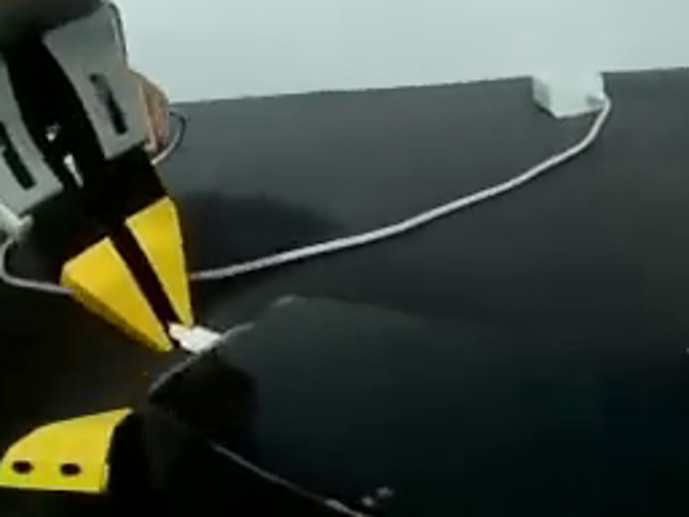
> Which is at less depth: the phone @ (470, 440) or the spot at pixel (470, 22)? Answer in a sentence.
Pretty sure it's the phone @ (470, 440).
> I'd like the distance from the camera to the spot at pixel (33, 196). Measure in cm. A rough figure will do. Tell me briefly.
18 centimetres.
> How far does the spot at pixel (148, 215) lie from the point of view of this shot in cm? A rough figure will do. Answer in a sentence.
It's 20 centimetres away.
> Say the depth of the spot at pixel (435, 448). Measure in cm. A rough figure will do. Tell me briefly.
11 centimetres, roughly.
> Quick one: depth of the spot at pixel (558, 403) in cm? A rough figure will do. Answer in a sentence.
I'd estimate 11 centimetres.
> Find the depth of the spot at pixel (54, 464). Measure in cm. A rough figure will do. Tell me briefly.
Approximately 8 centimetres.
